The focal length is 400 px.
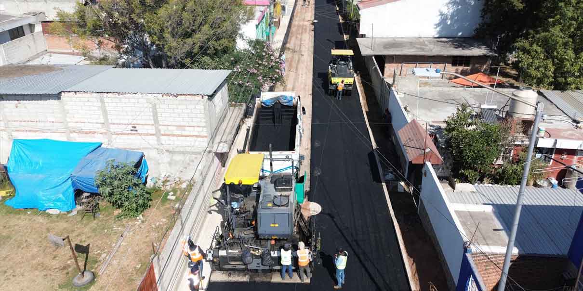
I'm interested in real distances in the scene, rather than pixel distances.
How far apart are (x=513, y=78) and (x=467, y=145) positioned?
20352 mm

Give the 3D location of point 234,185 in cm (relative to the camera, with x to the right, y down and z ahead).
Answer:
(-213, 149, 1509)

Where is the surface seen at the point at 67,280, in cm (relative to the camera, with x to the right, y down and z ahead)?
(-767, 461, 1384)

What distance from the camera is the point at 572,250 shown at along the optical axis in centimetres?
1152

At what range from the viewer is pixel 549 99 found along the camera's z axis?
74.4 feet

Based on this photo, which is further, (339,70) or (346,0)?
(346,0)

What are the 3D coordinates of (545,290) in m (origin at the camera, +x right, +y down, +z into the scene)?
(7.53, 4.32, 12.02)

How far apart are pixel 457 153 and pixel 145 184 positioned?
47.6 feet

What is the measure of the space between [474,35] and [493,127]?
858 inches

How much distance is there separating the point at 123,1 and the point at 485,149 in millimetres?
21053

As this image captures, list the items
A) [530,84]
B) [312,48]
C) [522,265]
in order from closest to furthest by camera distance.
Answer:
1. [522,265]
2. [530,84]
3. [312,48]

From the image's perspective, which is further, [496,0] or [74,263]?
[496,0]

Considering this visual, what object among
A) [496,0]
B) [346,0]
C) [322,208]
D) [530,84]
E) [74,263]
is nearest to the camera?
[74,263]

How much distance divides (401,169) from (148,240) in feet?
40.4

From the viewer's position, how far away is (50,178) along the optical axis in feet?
56.6

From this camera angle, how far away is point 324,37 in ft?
150

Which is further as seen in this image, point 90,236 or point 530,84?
point 530,84

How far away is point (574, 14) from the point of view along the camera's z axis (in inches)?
965

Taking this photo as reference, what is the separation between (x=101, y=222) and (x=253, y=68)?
1600cm

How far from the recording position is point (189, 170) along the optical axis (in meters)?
20.0

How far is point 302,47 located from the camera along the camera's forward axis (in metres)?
42.2

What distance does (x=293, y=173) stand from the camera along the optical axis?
16859 mm

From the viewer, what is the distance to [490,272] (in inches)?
484
